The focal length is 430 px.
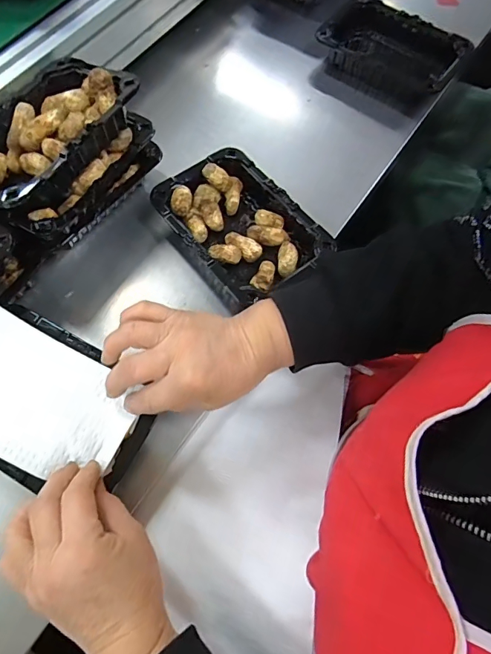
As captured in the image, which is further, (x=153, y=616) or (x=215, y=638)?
(x=215, y=638)

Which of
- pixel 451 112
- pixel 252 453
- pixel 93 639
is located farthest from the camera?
pixel 451 112

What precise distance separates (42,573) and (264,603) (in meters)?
0.18

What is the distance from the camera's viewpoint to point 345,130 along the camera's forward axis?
0.58 meters

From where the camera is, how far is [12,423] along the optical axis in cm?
34.3

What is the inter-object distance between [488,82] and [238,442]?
928 millimetres

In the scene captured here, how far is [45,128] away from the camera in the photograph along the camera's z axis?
0.38 metres

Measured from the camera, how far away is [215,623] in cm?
36.9

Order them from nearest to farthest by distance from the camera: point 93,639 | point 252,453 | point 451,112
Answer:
point 93,639, point 252,453, point 451,112

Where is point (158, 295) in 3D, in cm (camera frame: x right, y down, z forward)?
(-9.8, -3.5, 45.9)

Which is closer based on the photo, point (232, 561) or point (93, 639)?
point (93, 639)

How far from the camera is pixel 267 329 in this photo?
1.148 ft

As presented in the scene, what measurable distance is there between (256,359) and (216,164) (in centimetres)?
26.7

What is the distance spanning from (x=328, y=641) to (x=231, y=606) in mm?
153

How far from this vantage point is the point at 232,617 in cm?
36.5

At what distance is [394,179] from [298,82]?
19.8 cm

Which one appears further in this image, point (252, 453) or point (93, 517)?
point (252, 453)

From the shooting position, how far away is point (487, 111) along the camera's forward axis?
65.3cm

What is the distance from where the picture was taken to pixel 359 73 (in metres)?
0.60

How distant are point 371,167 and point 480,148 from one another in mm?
200

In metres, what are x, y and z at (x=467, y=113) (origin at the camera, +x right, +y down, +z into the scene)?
(0.326, -0.320, 0.649)

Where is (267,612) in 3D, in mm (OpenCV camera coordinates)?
(15, 229, 359)

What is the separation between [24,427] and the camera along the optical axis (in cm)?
34.4
